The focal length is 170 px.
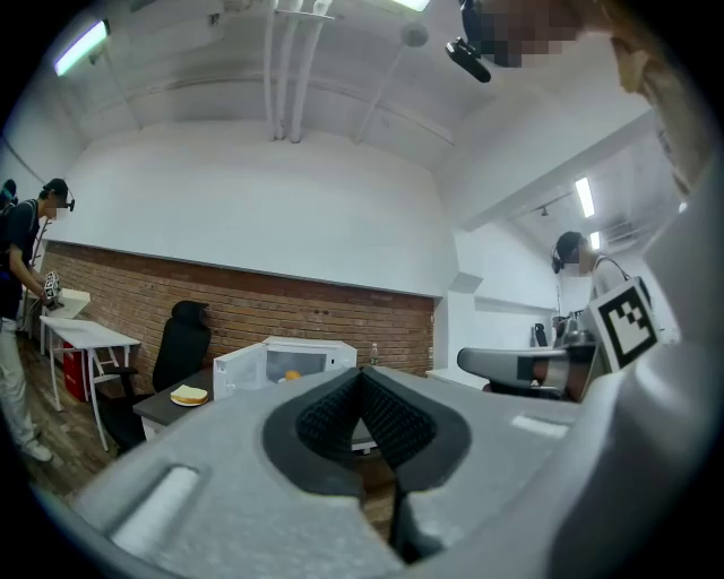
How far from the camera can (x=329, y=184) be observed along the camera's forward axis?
53.80 inches

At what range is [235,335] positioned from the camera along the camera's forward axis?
104.5 centimetres

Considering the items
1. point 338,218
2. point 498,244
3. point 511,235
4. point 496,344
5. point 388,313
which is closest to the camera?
point 338,218

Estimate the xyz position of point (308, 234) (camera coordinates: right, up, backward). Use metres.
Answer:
(-0.403, 0.396, -1.224)

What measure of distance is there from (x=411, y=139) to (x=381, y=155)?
1.300 ft

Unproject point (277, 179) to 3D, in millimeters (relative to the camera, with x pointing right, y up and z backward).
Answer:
(-708, 911, -1214)

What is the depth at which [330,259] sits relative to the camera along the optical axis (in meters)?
1.249

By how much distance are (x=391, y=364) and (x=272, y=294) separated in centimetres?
113.4

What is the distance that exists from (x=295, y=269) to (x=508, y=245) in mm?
3113

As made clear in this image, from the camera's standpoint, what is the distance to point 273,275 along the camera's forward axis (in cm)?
116.8

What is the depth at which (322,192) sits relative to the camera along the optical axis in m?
1.329

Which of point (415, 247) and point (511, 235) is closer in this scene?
point (415, 247)

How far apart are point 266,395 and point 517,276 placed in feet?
10.823

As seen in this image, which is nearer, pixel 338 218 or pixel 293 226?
pixel 293 226

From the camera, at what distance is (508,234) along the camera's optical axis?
2.348m

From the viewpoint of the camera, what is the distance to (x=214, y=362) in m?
0.343

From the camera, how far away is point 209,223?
0.976 m
